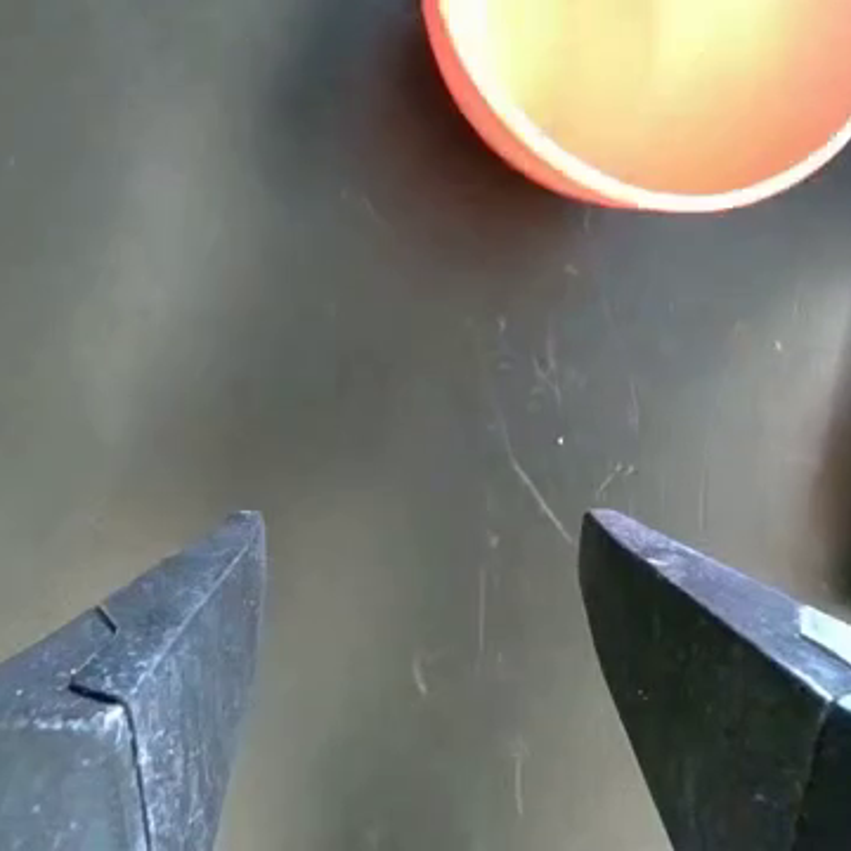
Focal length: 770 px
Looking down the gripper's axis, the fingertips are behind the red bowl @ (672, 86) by 20.5cm.
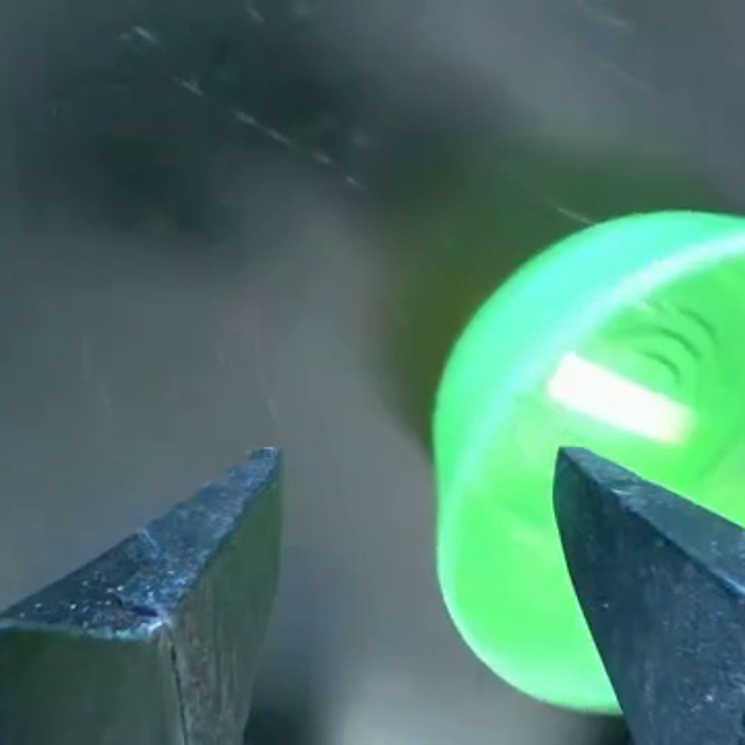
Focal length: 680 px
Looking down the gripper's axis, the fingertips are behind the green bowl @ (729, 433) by 7.5cm.
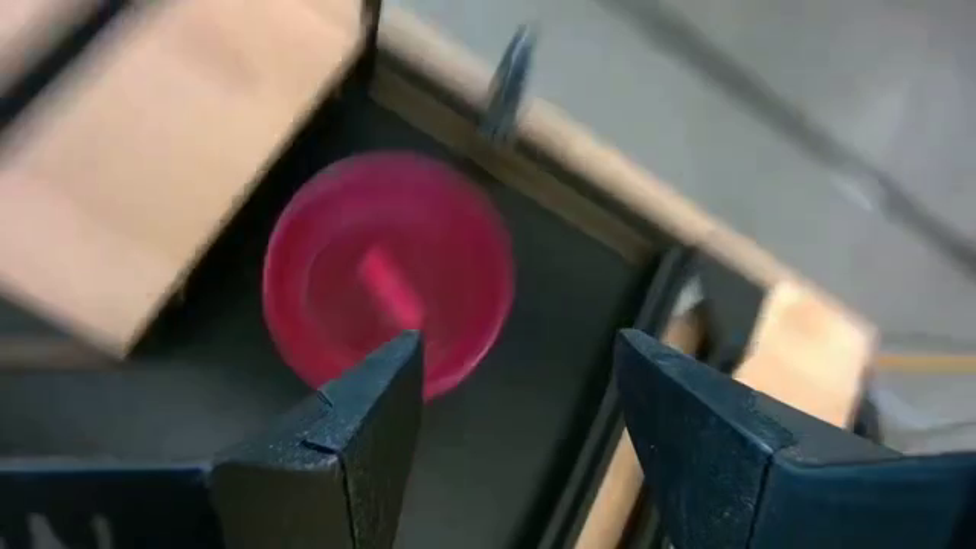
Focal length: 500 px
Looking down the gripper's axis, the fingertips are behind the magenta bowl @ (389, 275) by 15.7cm.
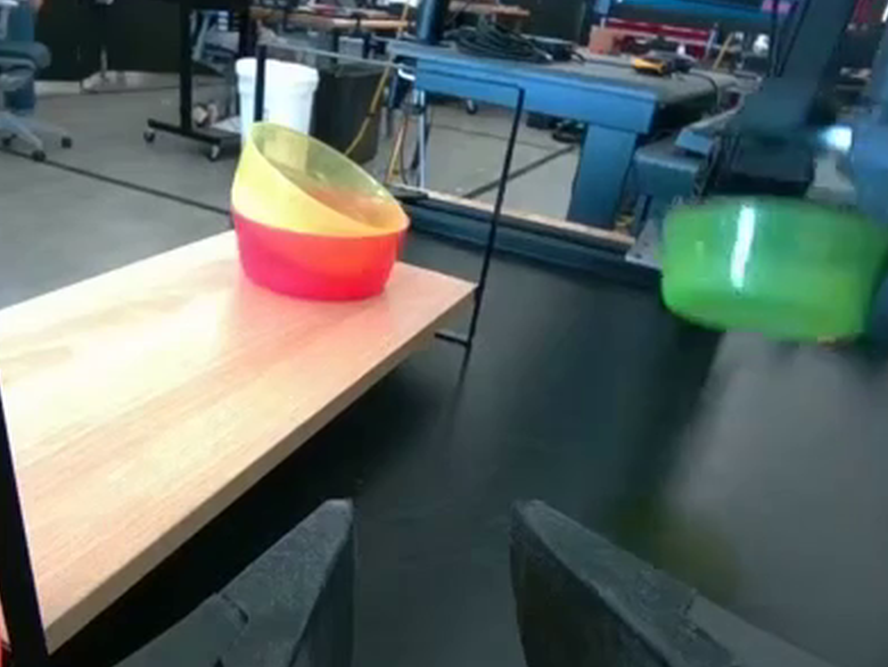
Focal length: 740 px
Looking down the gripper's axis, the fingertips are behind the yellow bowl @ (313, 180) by 39.8cm.
